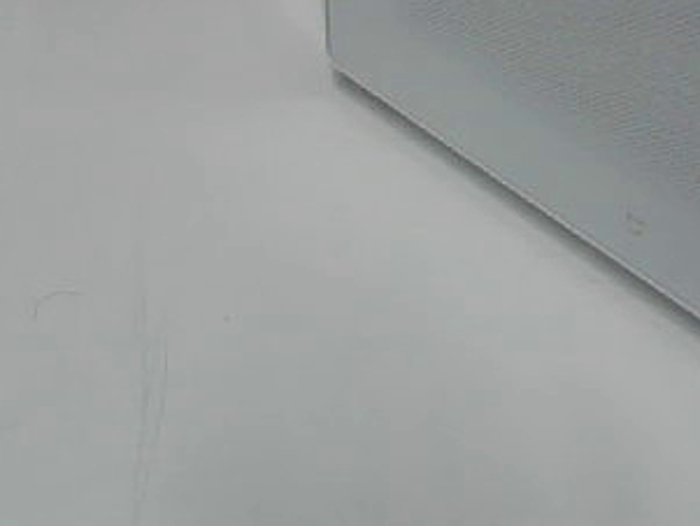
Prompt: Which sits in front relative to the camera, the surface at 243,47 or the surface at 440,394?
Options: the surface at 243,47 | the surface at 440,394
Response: the surface at 440,394

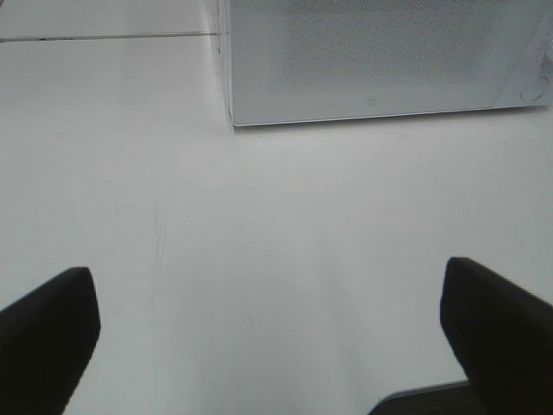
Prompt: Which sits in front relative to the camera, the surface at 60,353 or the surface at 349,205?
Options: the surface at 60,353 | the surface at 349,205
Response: the surface at 60,353

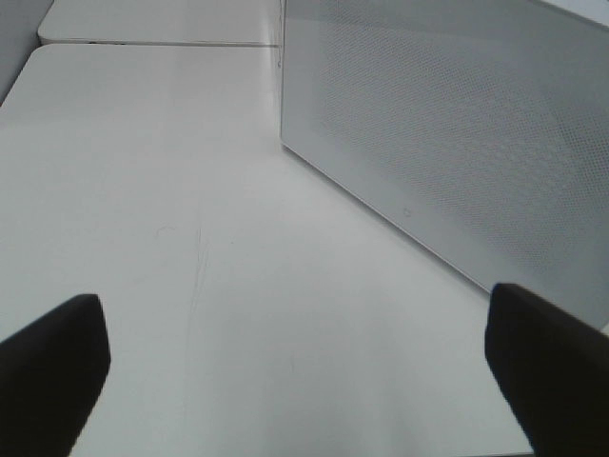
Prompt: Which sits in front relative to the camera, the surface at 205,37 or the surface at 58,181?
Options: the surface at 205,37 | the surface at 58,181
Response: the surface at 58,181

